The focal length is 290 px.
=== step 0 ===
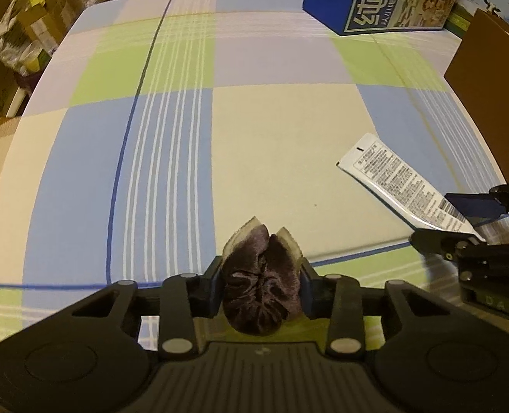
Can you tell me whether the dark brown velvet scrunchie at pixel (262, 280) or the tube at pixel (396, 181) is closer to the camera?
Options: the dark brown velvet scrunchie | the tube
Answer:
the dark brown velvet scrunchie
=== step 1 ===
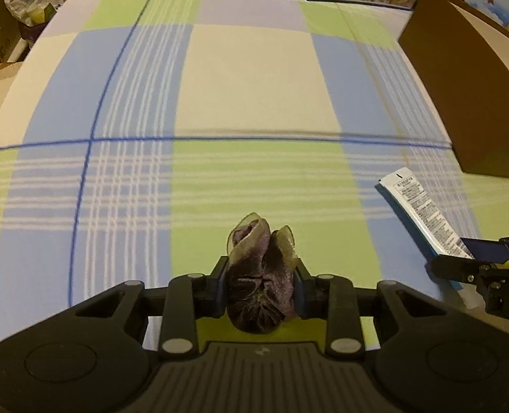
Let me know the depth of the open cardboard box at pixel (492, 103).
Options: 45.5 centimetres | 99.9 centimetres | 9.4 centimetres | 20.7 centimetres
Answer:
20.7 centimetres
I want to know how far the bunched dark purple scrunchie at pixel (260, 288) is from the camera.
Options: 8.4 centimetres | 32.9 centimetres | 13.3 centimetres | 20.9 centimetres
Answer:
13.3 centimetres
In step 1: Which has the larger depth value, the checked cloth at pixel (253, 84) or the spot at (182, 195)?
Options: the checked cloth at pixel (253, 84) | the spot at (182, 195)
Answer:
the checked cloth at pixel (253, 84)
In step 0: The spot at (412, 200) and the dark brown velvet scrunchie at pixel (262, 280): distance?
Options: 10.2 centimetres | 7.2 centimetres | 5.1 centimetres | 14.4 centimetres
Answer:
14.4 centimetres
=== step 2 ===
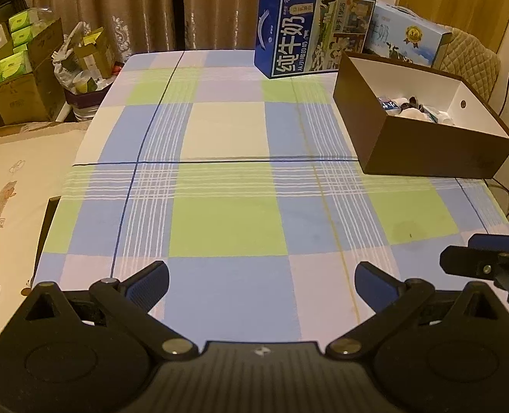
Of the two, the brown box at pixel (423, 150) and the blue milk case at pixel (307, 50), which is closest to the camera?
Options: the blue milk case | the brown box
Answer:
the brown box
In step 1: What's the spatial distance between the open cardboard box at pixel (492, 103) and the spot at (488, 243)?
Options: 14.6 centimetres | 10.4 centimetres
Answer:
14.6 centimetres
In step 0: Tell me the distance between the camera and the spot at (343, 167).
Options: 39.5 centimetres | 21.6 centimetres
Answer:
21.6 centimetres
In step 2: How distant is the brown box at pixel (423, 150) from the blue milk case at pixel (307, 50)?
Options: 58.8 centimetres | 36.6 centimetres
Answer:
36.6 centimetres
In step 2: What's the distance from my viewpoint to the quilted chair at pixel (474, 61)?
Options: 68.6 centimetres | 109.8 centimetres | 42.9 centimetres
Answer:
68.6 centimetres
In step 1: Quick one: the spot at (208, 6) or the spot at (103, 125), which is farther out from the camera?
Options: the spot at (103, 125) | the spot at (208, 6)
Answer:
the spot at (208, 6)
